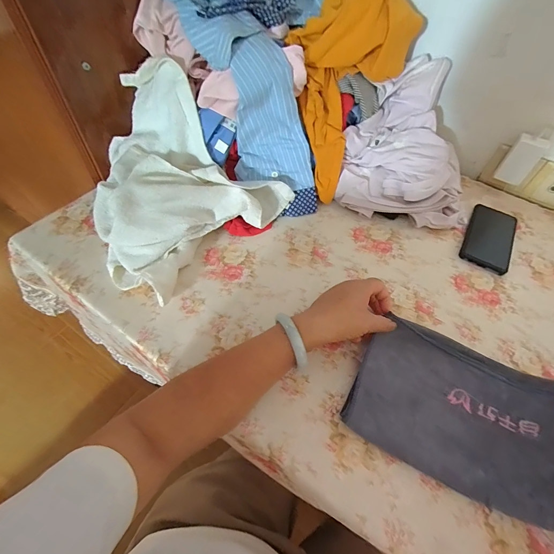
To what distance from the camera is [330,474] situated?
1.117ft

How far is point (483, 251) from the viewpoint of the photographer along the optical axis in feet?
1.756

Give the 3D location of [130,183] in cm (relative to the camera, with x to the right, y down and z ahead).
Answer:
(-21.8, -13.9, 45.4)

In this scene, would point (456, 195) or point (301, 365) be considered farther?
point (456, 195)

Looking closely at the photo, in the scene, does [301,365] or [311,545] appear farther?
[311,545]

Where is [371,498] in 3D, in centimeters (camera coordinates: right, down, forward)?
(10.3, 24.2, 33.3)

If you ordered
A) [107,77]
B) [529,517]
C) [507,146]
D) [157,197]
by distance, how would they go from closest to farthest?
[529,517]
[157,197]
[107,77]
[507,146]

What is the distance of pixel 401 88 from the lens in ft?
1.957

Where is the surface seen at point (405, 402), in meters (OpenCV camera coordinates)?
(0.158, 0.155, 0.375)

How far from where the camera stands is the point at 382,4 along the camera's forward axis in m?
0.483

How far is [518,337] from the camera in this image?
0.450 m

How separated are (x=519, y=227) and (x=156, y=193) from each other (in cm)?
65.9

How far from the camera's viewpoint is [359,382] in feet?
1.255

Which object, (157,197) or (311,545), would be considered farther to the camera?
(311,545)

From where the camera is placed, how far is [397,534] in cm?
31.5

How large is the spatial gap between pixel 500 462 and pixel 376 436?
140mm

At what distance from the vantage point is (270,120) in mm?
506

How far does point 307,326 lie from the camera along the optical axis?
0.344 meters

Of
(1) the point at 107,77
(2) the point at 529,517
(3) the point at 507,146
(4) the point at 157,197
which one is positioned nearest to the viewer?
(2) the point at 529,517

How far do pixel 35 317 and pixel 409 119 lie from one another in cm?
128.7

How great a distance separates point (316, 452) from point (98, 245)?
453mm

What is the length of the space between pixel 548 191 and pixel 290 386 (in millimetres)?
658

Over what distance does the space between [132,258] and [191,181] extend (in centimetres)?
15.6
